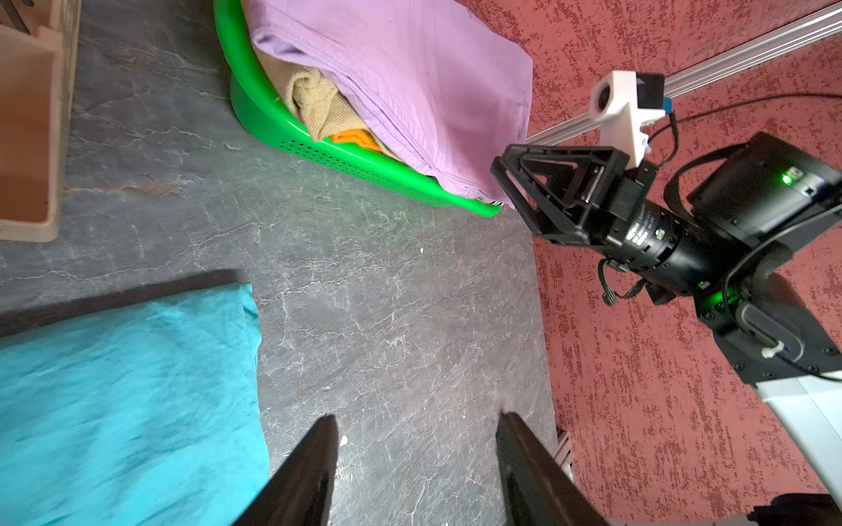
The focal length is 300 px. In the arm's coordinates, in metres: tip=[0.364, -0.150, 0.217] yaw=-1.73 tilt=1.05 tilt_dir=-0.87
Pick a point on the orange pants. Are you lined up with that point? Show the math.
Orange pants: at (355, 137)
Where the gripper would land if lowered vertically: (235, 381)
Offset right in the picture ≈ 0.050 m
Offset up in the picture ≈ 0.181 m
Picture right, in the arm's axes = (cos(yaw), sin(yaw)) = (cos(-1.73), sin(-1.73)) = (-0.159, -0.987)
Picture up, in the arm's axes = (-sin(yaw), cos(yaw)) = (0.987, -0.159)
Move = offset right × picture right + offset up × picture up = 0.050 × (-0.159, -0.987) + 0.181 × (0.987, -0.159) = (0.171, -0.078) m
Target = tip + move = (0.364, -0.150) + (0.171, -0.078) = (0.535, -0.228) m
Length of the move = √(0.171² + (-0.078)²) = 0.188 m
Lined up (within 0.02 m)? 0.188 ≥ 0.02, so no
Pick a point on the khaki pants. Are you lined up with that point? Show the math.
Khaki pants: at (319, 101)
Where the gripper would land if lowered vertically: (235, 381)
Offset right in the picture ≈ 0.004 m
Offset up in the picture ≈ 0.172 m
Picture right, in the arm's axes = (cos(yaw), sin(yaw)) = (cos(-1.73), sin(-1.73)) = (-0.159, -0.987)
Picture up, in the arm's axes = (-sin(yaw), cos(yaw)) = (0.987, -0.159)
Move = offset right × picture right + offset up × picture up = 0.004 × (-0.159, -0.987) + 0.172 × (0.987, -0.159) = (0.169, -0.031) m
Target = tip + move = (0.364, -0.150) + (0.169, -0.031) = (0.533, -0.181) m
Length of the move = √(0.169² + (-0.031)²) = 0.172 m
Lined up (within 0.02 m)? 0.172 ≥ 0.02, so no
